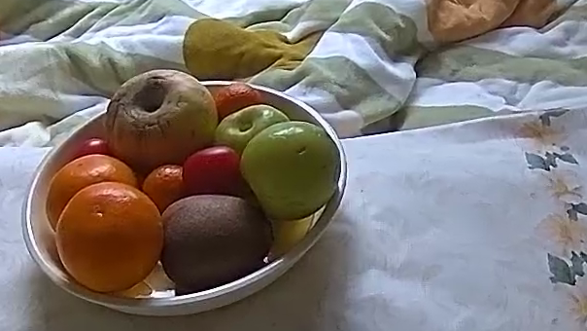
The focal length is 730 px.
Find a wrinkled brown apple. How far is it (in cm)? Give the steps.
Pixel: (161, 117)
Edge pixels: (110, 143), (209, 94)
Apparent span = sqrt((209 - 110)**2 + (143 - 94)**2) = 110 px
Real span ~ 6.9 cm
Distance from the camera = focal length * real span / apparent span = 730 * 6.9 / 110 = 45.8 cm
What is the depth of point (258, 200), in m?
0.398
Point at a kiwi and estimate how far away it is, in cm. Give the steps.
Pixel: (216, 236)
Edge pixels: (163, 242), (271, 242)
Apparent span = 271 - 163 = 108 px
Real span ~ 5.9 cm
Distance from the camera = focal length * real span / apparent span = 730 * 5.9 / 108 = 39.9 cm
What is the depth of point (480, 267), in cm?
41.8
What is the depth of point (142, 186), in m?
0.422
